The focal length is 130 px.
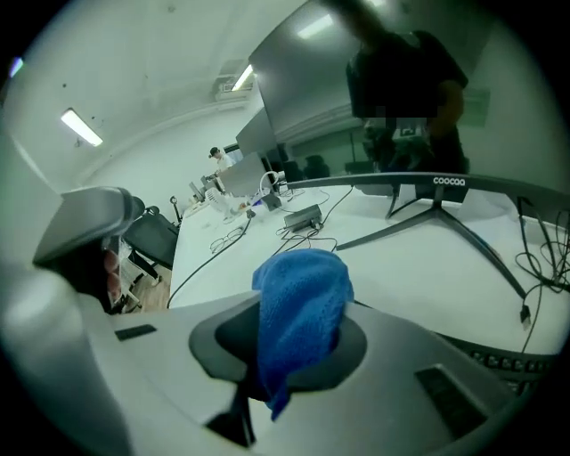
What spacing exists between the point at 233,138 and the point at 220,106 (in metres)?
0.982

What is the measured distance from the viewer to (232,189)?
3.549 ft

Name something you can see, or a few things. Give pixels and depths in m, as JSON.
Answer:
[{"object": "cloth", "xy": [298, 321], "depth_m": 0.074}]

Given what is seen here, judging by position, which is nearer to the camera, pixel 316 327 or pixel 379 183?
pixel 316 327

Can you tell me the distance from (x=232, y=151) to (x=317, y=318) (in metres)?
4.305

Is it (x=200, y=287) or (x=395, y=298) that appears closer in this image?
(x=395, y=298)

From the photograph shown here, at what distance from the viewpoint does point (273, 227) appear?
1.376 ft

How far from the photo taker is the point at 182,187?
115.04 inches

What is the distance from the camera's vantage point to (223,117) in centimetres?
302.3

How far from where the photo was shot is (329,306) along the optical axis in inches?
2.95

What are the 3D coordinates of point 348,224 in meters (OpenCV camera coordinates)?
(0.149, 0.000, 0.291)

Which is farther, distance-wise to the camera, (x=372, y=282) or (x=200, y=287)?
(x=200, y=287)

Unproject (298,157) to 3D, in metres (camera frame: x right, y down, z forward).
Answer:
(0.031, -0.140, 0.261)

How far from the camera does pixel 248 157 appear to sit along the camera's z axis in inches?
25.30

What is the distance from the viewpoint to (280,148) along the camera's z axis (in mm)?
284

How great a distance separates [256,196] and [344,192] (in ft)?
1.341

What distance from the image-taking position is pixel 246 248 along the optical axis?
37.6cm

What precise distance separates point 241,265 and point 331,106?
0.367 metres
